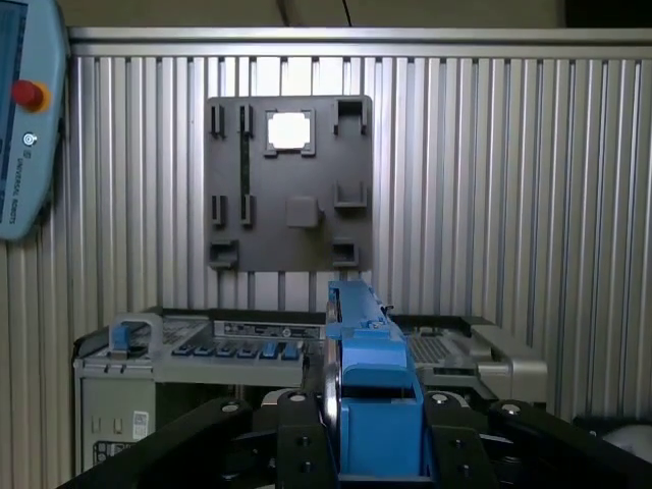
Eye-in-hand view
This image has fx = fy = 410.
* **width of the grey stand in scene:** 20.7 cm
* **the blue-edged disk compared to the grey stand, nearer:** the blue-edged disk
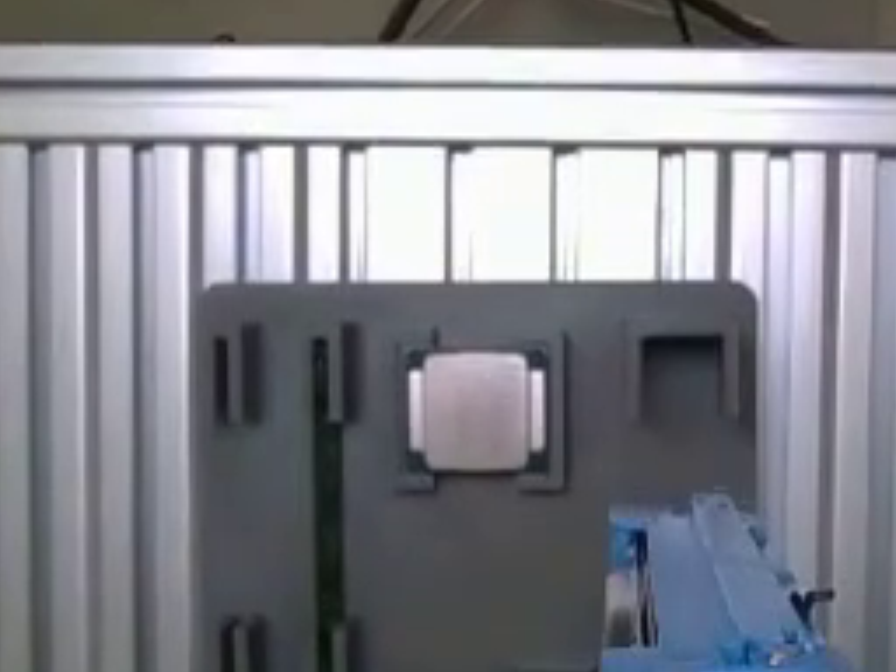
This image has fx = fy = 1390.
* **width of the small square processor chip in scene:** 4.7 cm
